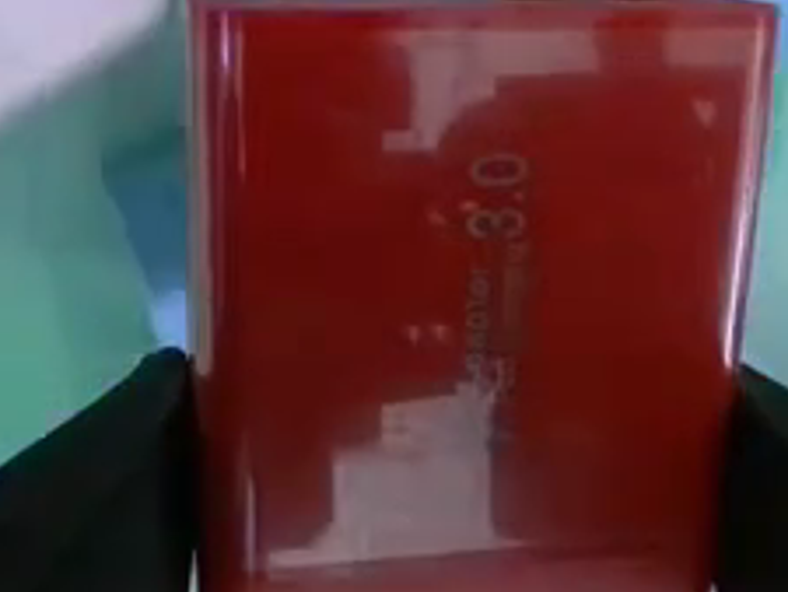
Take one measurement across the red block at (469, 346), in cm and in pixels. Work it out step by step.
Actual size ≈ 4.4 cm
Edge pixels: (187, 346), (737, 346)
Apparent size = 737 − 187 = 550 px
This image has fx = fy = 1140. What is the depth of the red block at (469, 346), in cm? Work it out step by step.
Depth = focal length × actual size ÷ apparent size = 1140 × 4.4 ÷ 550 = 9.1 cm
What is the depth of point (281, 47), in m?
0.080
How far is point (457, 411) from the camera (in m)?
0.088
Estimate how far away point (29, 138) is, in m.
0.209
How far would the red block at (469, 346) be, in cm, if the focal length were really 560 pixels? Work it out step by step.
Depth = focal length × actual size ÷ apparent size = 560 × 4.4 ÷ 550 = 4.5 cm
